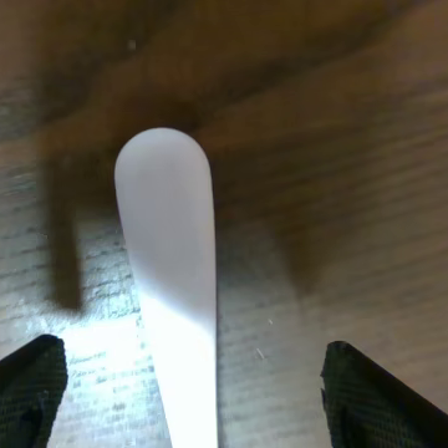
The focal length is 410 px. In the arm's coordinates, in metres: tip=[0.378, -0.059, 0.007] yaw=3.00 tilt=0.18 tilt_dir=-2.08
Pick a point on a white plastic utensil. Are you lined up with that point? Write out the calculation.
White plastic utensil: at (163, 179)
Spot straight below the gripper: (187, 332)
Offset right in the picture ≈ -0.006 m
Offset up in the picture ≈ 0.043 m
Picture right, in the arm's axes = (cos(yaw), sin(yaw)) = (cos(3.00), sin(3.00)) = (-0.990, 0.141)
Picture up, in the arm's axes = (-sin(yaw), cos(yaw)) = (-0.141, -0.990)
Move = offset right × picture right + offset up × picture up = -0.006 × (-0.990, 0.141) + 0.043 × (-0.141, -0.990) = (0.000, -0.043) m
Goal = tip + move = (0.378, -0.059) + (0.000, -0.043) = (0.378, -0.102) m
Length of the move = √(0.000² + (-0.043)²) = 0.043 m
Lined up (within 0.02 m)? 0.043 ≥ 0.02, so no
